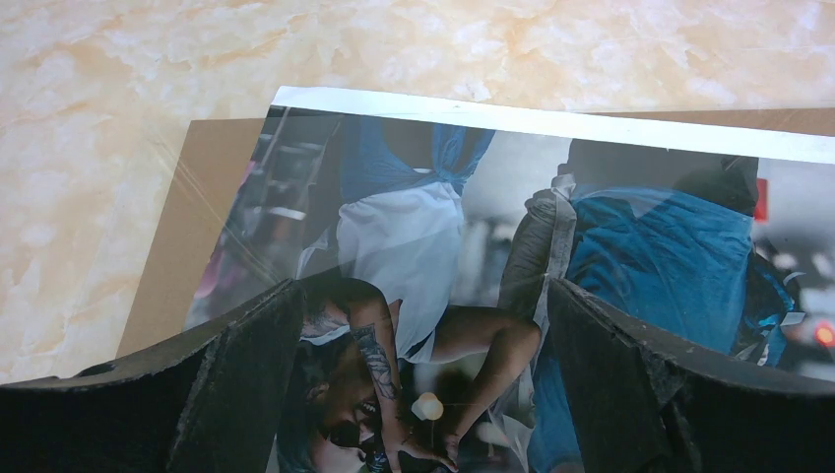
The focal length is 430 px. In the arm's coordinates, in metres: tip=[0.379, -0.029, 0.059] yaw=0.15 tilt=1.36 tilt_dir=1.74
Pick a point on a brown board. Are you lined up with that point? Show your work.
Brown board: pixel (187, 217)
Going straight down, the gripper lands at: (431, 323)
Offset right in the picture: about -0.123 m
Offset up in the picture: about 0.056 m
Picture right, in the arm's axes = (cos(yaw), sin(yaw)) = (cos(0.15), sin(0.15)) = (0.989, 0.149)
Picture up, in the arm's axes = (-sin(yaw), cos(yaw)) = (-0.149, 0.989)
Move = offset right * picture right + offset up * picture up = -0.123 * (0.989, 0.149) + 0.056 * (-0.149, 0.989) = (-0.130, 0.037) m
Goal = tip + move = (0.379, -0.029) + (-0.130, 0.037) = (0.249, 0.008) m
Length of the move = sqrt((-0.130)^2 + 0.037^2) = 0.135 m
Lined up (within 0.02 m)? 0.135 >= 0.02, so no
